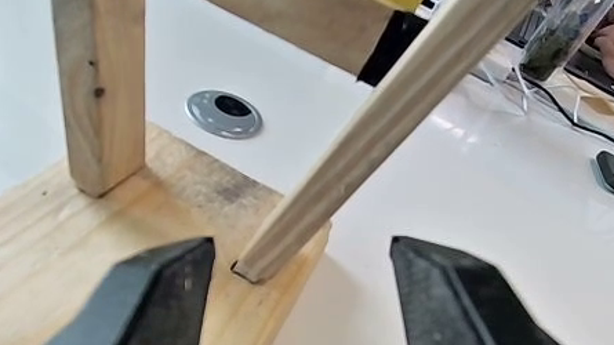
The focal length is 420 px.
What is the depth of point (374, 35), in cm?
14.0
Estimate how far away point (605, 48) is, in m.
0.819
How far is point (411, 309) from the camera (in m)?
0.091
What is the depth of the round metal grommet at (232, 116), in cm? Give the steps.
Physical span: about 5.7 cm
Edge pixels: (187, 105), (260, 124)
Span in pixels = sqrt((260 - 187)^2 + (124 - 105)^2) = 75 px
Distance from the camera = focal length * physical span / span in pixels = 420 * 5.7 / 75 = 31.9 cm
